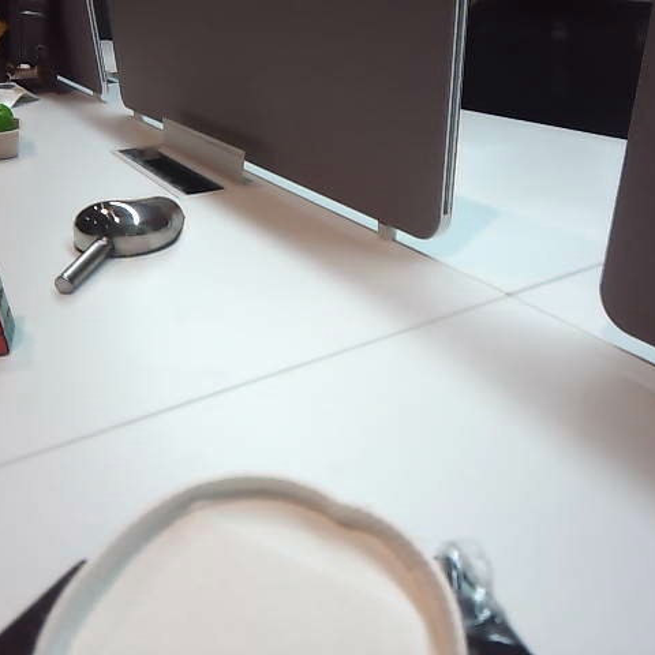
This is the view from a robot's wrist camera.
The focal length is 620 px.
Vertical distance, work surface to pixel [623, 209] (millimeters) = 121
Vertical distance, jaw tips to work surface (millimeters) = 190
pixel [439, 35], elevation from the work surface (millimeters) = 229
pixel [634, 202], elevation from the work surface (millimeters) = 128
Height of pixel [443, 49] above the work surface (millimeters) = 217
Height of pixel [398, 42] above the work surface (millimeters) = 220
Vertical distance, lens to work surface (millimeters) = 268
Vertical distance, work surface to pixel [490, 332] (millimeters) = 0
